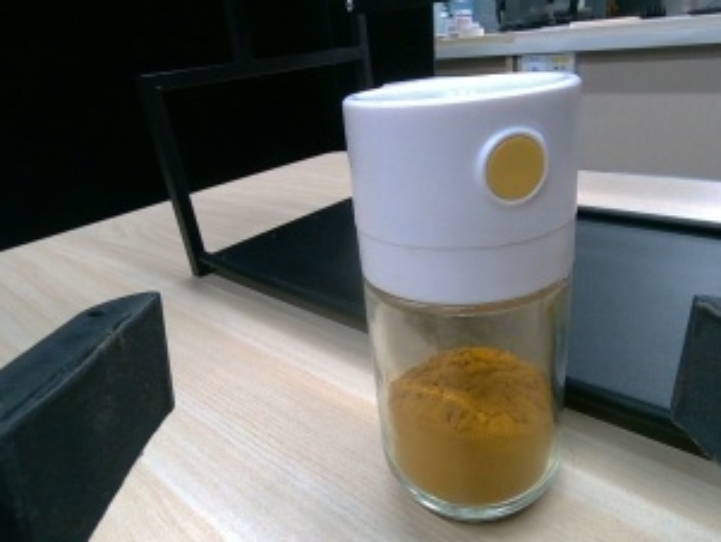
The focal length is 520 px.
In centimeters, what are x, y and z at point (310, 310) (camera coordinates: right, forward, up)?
(-3.1, 32.5, -2.5)

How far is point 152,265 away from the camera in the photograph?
0.429m

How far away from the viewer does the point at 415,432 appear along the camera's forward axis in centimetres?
16.6

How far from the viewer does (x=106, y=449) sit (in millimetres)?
78

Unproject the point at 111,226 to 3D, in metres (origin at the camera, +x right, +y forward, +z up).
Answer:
(-0.256, 0.541, 0.046)

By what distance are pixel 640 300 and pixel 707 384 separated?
22.6cm

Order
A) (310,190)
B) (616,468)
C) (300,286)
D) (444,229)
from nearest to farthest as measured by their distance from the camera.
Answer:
(444,229) → (616,468) → (300,286) → (310,190)

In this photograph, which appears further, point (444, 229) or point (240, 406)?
point (240, 406)

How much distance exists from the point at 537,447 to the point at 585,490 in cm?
3.1

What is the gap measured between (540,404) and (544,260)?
4.9 centimetres

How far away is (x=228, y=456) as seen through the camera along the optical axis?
0.215 metres

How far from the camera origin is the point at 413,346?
155 mm

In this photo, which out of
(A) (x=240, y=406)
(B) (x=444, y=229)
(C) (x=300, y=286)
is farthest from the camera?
(C) (x=300, y=286)

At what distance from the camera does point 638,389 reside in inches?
8.73

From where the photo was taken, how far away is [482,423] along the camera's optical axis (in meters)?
0.156

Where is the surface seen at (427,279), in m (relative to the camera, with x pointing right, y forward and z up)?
(0.018, 0.143, -0.002)

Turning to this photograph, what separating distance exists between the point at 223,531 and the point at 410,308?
0.106 m

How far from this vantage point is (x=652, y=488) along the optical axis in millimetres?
175

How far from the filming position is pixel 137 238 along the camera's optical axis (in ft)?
1.619

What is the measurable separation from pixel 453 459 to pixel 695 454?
0.319 feet

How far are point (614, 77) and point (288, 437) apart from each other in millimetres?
1652

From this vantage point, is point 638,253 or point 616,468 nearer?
point 616,468
